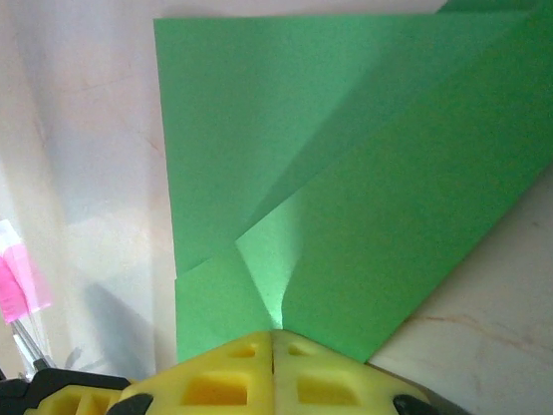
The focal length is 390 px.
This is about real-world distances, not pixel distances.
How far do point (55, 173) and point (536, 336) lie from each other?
7.95 inches

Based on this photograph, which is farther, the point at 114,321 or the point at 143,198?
the point at 114,321

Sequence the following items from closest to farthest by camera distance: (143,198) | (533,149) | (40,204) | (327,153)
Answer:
(533,149), (327,153), (143,198), (40,204)

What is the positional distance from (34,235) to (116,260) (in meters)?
0.156

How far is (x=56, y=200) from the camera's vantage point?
203 millimetres

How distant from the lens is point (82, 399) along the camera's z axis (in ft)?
0.512

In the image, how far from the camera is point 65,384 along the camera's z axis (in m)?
0.158

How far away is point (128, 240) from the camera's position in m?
0.146

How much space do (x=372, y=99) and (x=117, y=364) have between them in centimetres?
21.4

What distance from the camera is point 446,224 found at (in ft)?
0.181

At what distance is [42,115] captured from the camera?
17.6cm

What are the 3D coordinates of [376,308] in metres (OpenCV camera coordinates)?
(0.017, 0.017, 0.068)

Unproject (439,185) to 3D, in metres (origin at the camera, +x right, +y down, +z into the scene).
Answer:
(0.022, -0.003, 0.054)

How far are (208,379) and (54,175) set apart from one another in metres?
0.164

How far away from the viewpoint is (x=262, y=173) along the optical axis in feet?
0.258

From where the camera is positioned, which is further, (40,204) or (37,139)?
(40,204)

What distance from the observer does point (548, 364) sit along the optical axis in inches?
2.03

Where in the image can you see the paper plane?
(350, 192)
